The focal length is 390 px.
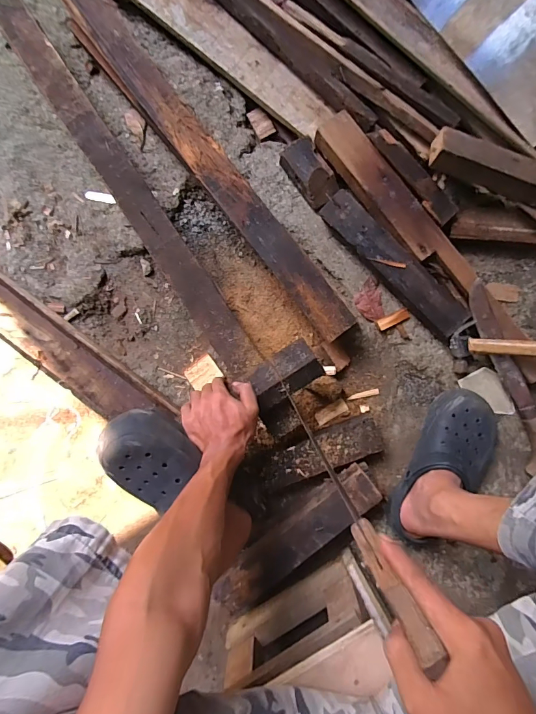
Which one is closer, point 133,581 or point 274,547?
point 133,581

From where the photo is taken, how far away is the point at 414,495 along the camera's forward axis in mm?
629

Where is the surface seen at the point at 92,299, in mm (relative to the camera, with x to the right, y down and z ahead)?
(-337, -111, 749)

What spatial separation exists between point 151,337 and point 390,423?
1.585 feet

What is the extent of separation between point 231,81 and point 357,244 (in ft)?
1.26

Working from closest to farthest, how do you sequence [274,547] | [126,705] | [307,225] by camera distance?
1. [126,705]
2. [274,547]
3. [307,225]

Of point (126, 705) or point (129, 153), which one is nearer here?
point (126, 705)

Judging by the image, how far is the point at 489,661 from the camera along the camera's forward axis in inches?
9.65

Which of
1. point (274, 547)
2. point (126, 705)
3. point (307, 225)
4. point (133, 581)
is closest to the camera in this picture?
point (126, 705)

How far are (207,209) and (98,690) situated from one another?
70.9 cm

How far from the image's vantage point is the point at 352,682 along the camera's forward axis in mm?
447

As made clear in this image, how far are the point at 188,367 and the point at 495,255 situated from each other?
59.4 centimetres

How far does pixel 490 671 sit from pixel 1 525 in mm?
802

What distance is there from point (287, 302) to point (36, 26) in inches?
25.19

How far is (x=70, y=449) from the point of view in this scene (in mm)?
740

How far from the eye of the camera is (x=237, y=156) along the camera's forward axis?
0.73 m

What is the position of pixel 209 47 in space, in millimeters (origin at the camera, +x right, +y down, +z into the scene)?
(-106, -561, 706)

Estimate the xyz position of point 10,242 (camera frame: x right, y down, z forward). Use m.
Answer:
(-0.495, -0.221, 0.749)

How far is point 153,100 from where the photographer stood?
0.65 meters

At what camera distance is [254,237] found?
2.100 ft

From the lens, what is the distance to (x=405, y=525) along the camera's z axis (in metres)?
0.64

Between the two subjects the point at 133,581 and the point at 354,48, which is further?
the point at 354,48

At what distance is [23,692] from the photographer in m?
0.26
